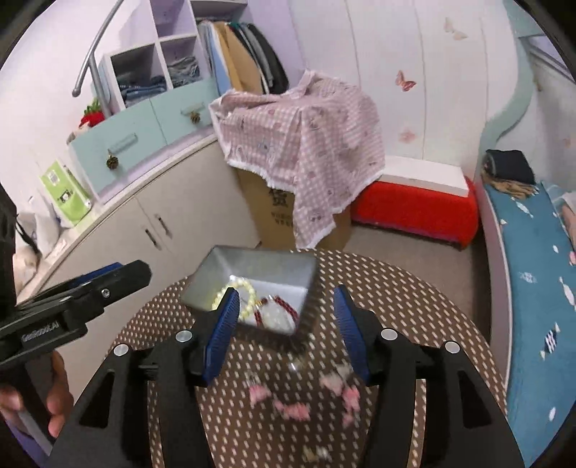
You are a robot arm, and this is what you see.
In camera coordinates, the point at (258, 162) has a depth of 87.7 centimetres.
The image puts the tin @ (252, 266) at a depth of 29.3 centimetres.
Relative to the camera, the dotted brown table @ (414, 306) sits at a depth of 22.8 centimetres.
The depth of the point at (399, 335) is 7.0 centimetres.
The image puts the point at (403, 351) at a depth of 6.1 centimetres.
Going straight from the tin @ (252, 266) to the point at (368, 344) covers 23.3 centimetres.
Comparing how far the point at (378, 91) and the point at (252, 333) are from the camera, the farther is the point at (378, 91).
When the point at (379, 218) and the point at (368, 344) are compared by camera distance, the farther is the point at (379, 218).
